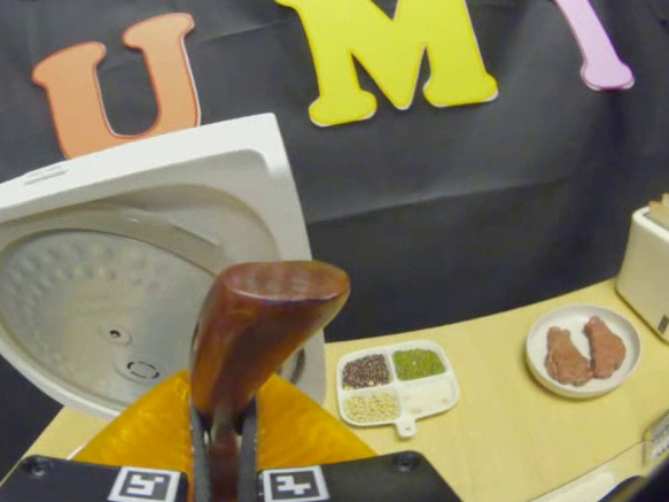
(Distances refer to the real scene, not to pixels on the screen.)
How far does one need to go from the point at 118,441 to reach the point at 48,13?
69.1 centimetres

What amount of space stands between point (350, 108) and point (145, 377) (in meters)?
0.524

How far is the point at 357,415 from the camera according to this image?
424 mm

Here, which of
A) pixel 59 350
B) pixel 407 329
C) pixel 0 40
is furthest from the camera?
pixel 407 329

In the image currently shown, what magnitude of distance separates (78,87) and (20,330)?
496 millimetres

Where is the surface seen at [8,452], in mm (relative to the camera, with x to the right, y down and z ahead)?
(-779, 668, 551)

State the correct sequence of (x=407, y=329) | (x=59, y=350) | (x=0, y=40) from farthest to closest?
(x=407, y=329) → (x=0, y=40) → (x=59, y=350)

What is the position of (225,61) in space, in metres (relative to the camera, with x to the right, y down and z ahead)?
(-0.151, -0.339, 0.494)

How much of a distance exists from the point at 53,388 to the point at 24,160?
19.45 inches

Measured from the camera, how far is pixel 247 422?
100mm

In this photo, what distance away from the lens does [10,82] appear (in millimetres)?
373

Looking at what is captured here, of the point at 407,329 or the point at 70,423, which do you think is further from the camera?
the point at 407,329

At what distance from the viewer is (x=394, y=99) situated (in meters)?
0.563

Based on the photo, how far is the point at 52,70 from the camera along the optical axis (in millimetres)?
401

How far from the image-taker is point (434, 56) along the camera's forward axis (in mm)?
542

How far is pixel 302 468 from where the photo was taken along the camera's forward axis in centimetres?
7.4

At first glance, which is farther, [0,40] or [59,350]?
[0,40]

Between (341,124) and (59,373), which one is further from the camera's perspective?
(341,124)

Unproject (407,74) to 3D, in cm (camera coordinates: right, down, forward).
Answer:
(14.6, -32.2, 55.0)

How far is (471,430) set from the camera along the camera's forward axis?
1.260ft

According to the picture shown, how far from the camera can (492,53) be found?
54.7 centimetres

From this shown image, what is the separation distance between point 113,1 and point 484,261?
0.839m

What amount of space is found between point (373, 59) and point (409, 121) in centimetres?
12.9
